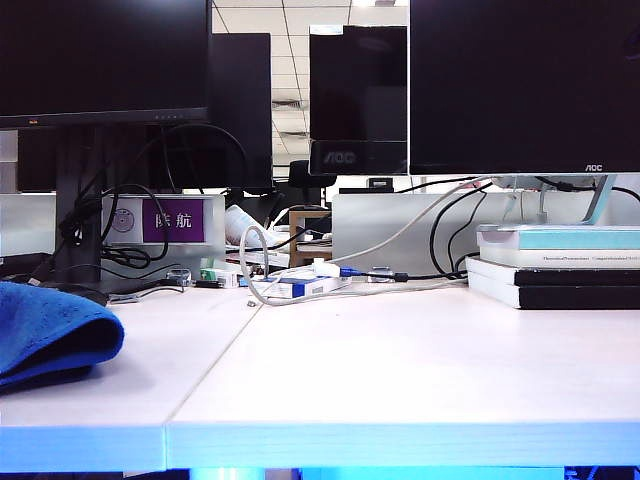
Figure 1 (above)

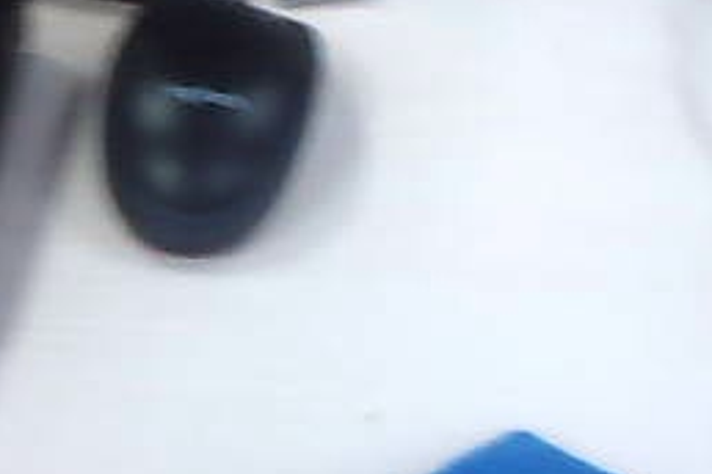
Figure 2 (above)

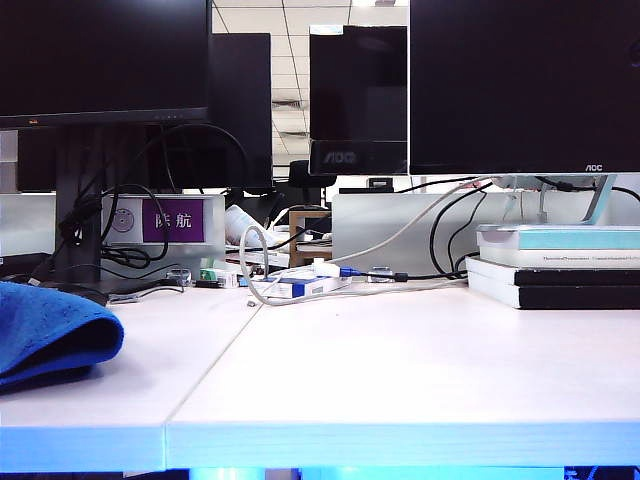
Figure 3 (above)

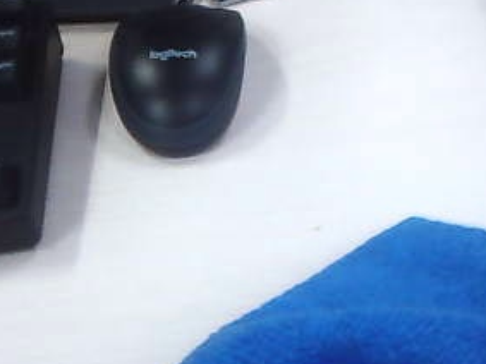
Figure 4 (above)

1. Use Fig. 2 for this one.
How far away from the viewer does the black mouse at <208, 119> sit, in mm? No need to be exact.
337 millimeters.
